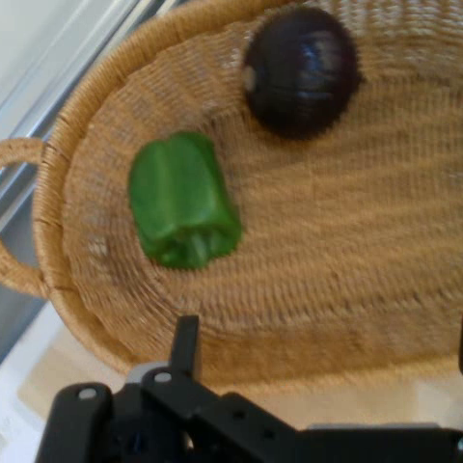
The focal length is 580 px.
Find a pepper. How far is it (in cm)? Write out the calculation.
Position in the image: (184, 202)
Edges: (157, 139), (203, 266)
Apparent size = sqrt((203 - 157)**2 + (266 - 139)**2) = 135 px
True size ~ 8.9 cm
Distance = focal length * true size / apparent size = 580 * 8.9 / 135 = 38.2 cm
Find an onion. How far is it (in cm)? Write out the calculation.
Position in the image: (300, 69)
Edges: (263, 123), (335, 18)
Apparent size = sqrt((335 - 263)**2 + (123 - 18)**2) = 127 px
True size ~ 7.6 cm
Distance = focal length * true size / apparent size = 580 * 7.6 / 127 = 34.7 cm
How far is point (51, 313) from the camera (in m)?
0.456
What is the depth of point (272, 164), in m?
0.413
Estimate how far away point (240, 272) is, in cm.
39.9
